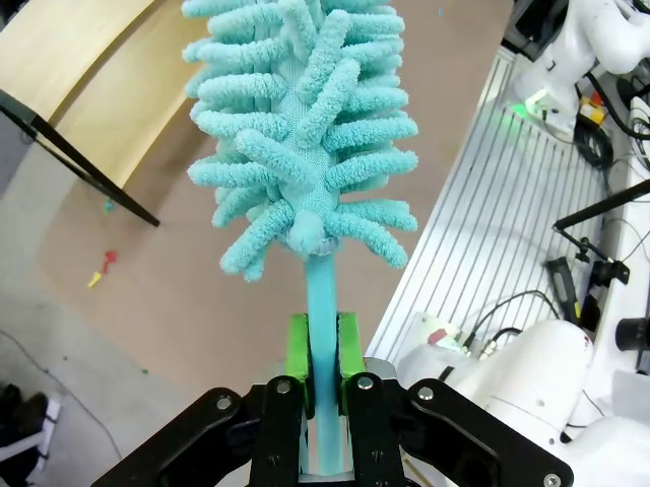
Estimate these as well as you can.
* **nearer to lens (pixel column 323, row 198 / pixel column 191, row 291):** Pixel column 323, row 198.
* **pixel column 330, row 386-pixel column 247, row 224 closer to camera:** Pixel column 330, row 386.
* **pixel column 612, row 271 depth estimate:** 700 mm.
* **range to pixel column 607, row 387:** 641 mm.
